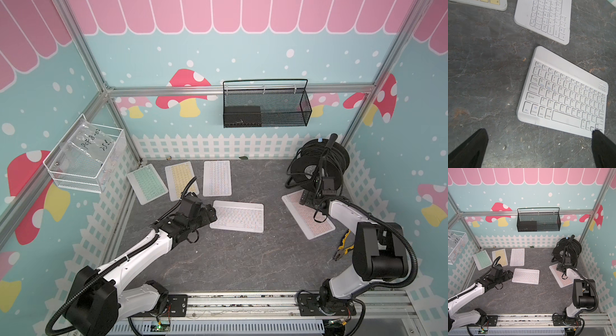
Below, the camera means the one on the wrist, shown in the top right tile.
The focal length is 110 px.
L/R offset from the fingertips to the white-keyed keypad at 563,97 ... Right: 5.8 cm.
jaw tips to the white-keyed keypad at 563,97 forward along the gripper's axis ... 14.0 cm.
